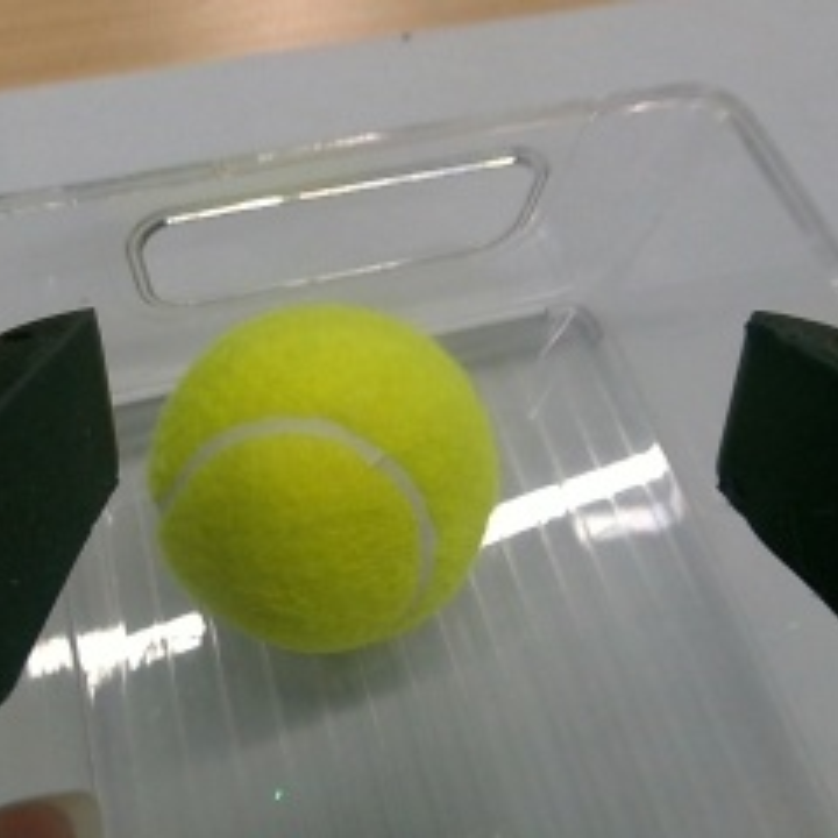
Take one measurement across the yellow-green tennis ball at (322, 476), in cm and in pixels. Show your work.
True size ~ 6.2 cm
Edge pixels: (246, 630), (399, 324)
Apparent size = sqrt((399 - 246)**2 + (630 - 324)**2) = 342 px
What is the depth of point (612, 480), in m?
0.187
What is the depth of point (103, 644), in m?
0.164
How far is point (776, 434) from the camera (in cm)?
9.1
